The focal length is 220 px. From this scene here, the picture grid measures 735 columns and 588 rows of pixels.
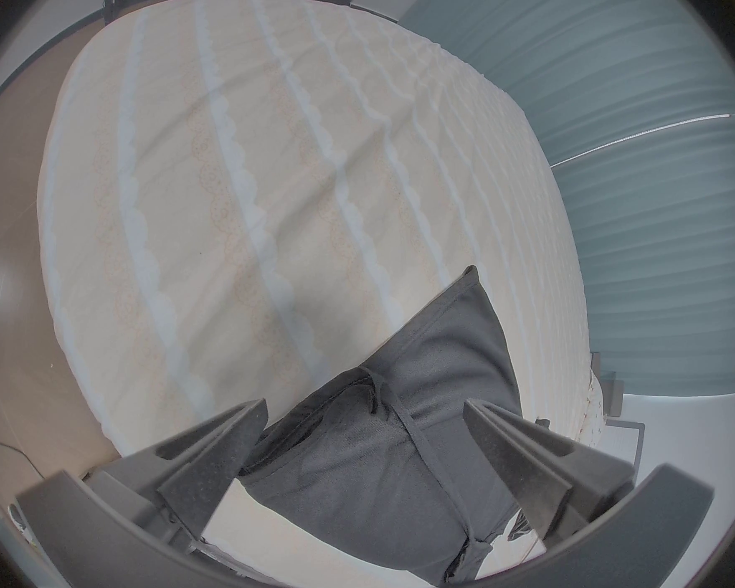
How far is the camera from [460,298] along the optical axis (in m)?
0.216

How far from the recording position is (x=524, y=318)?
1.068 ft

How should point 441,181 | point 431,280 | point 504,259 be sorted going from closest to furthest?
1. point 431,280
2. point 441,181
3. point 504,259

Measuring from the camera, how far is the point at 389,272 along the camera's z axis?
0.184m

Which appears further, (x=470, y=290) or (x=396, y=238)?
(x=470, y=290)

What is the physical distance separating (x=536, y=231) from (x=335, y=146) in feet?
1.594

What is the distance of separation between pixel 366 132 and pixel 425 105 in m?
0.161

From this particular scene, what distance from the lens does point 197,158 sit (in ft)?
0.362

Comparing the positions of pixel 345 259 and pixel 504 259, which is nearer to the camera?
pixel 345 259

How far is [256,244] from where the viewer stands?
0.423 feet

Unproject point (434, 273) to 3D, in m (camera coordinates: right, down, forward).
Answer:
(0.067, -0.021, 0.212)

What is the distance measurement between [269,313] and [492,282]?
277 mm

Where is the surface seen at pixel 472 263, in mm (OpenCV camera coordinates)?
(128, -38, 250)

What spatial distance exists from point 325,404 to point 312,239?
0.384 feet

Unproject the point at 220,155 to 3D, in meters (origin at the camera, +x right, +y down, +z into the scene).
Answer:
(-0.103, -0.099, 0.119)

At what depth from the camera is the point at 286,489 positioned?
11.5 centimetres

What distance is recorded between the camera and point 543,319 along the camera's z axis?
38.2cm

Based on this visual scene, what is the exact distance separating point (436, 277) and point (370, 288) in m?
0.080

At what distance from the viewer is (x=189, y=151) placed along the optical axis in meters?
0.107

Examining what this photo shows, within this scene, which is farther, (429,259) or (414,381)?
(429,259)

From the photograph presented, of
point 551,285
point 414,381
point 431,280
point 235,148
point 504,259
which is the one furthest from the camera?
point 551,285

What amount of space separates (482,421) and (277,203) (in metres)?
0.172

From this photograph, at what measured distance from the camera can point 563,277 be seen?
1.743ft
